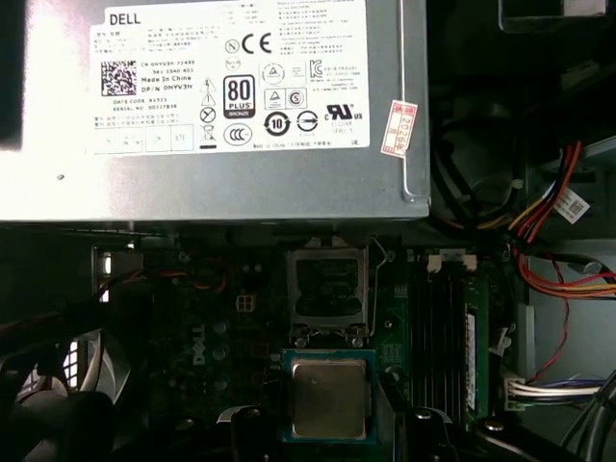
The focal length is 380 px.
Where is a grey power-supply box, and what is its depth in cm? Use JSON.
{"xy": [257, 111], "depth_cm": 10.4}
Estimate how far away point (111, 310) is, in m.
0.174
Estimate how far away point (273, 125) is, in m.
0.104
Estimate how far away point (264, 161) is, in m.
0.104
